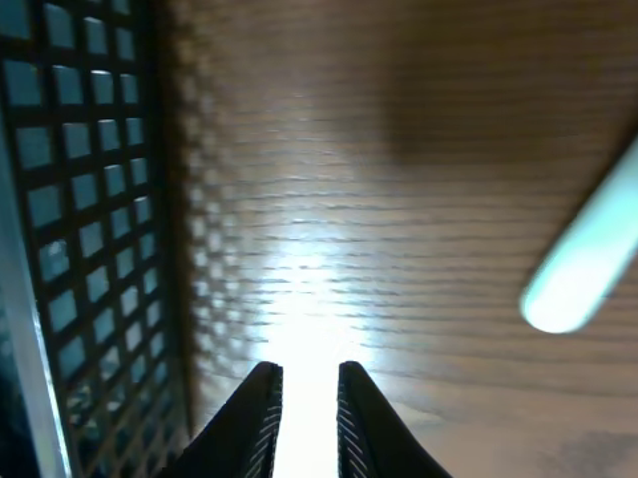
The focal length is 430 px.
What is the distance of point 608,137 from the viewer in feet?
0.45

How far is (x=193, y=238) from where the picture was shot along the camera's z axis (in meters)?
0.17

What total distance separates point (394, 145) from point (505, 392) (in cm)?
10.4

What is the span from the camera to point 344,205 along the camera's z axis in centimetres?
15.4

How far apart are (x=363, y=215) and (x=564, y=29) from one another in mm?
83

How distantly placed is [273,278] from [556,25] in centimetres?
12.4

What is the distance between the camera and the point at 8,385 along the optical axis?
191 millimetres

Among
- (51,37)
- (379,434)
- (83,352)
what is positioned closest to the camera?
(379,434)

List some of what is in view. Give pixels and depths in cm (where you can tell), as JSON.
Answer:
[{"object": "black wall", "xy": [33, 226]}, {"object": "white utensil handle", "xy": [630, 199], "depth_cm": 13.5}]

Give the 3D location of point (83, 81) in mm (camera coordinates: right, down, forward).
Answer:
(-56, -38, 101)

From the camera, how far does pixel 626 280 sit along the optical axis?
14.9cm

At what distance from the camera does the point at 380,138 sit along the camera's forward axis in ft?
0.48

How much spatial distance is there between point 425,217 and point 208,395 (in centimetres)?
11.9

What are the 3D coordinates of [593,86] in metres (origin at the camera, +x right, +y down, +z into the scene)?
(0.084, -0.047, 0.133)

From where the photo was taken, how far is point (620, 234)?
0.14 meters

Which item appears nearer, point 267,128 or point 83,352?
point 83,352

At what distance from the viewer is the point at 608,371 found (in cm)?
16.0

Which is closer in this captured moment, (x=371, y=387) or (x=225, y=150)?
(x=371, y=387)
